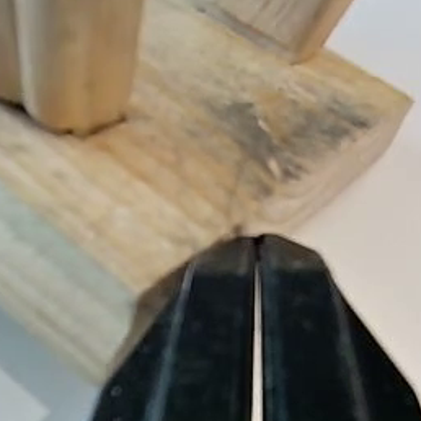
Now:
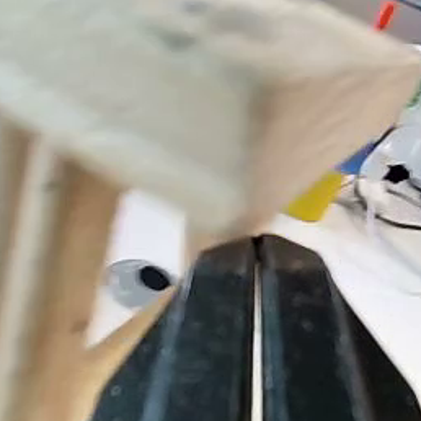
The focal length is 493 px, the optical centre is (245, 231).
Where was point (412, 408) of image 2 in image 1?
on the gripper
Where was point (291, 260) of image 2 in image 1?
on the gripper
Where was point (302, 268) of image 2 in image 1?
on the gripper
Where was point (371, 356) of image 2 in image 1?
on the gripper
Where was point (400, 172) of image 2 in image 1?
out of view
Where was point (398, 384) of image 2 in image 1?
on the gripper
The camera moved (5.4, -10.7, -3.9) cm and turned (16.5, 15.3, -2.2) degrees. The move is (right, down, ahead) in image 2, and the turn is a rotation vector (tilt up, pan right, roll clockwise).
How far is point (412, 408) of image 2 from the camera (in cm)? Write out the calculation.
Match in image 1: it moves with the camera, so can't triangulate
Estimated depth ≈ 6.2 cm
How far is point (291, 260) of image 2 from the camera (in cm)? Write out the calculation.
Match in image 1: it moves with the camera, so can't triangulate
Estimated depth ≈ 8.4 cm
